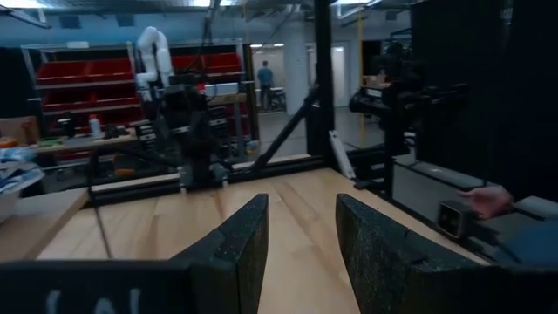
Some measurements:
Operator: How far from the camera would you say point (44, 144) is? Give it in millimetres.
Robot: Around 3042 mm.
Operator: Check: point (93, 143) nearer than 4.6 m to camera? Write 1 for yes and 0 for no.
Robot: 1
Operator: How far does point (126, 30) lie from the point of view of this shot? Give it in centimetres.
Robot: Around 425.6 cm.
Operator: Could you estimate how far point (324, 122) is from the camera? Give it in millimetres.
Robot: Around 805 mm.
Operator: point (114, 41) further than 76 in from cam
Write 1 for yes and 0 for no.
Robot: 1
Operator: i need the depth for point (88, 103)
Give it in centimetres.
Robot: Around 380.3 cm.
